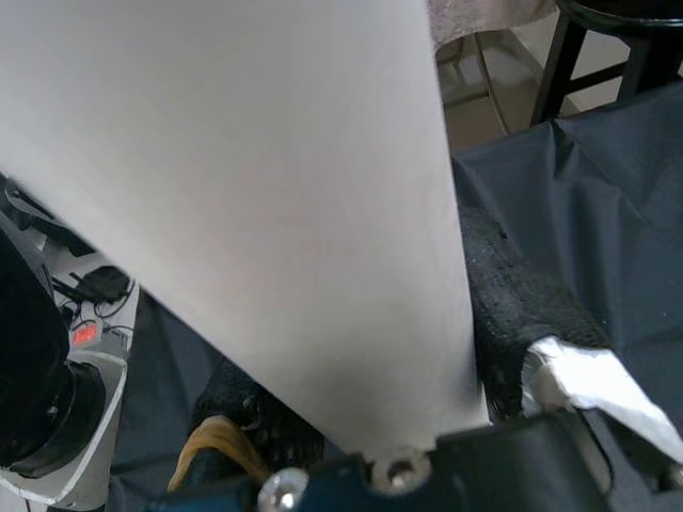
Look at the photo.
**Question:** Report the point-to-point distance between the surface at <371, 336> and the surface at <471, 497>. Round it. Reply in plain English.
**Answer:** Straight-line distance, the surface at <371, 336> to the surface at <471, 497>: 1 inch.

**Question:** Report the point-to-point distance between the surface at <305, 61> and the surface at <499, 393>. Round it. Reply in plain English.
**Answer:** Straight-line distance, the surface at <305, 61> to the surface at <499, 393>: 2 inches.

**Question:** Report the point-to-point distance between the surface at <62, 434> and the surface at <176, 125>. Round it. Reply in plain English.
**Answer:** Straight-line distance, the surface at <62, 434> to the surface at <176, 125>: 12 inches.

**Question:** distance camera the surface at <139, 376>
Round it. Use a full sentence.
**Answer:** Measured from the camera, the surface at <139, 376> is 11 inches away.

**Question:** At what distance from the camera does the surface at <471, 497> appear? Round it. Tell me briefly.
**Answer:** The depth of the surface at <471, 497> is 2 inches.

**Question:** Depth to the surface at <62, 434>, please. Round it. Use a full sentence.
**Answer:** The picture puts the surface at <62, 434> at a depth of 11 inches.

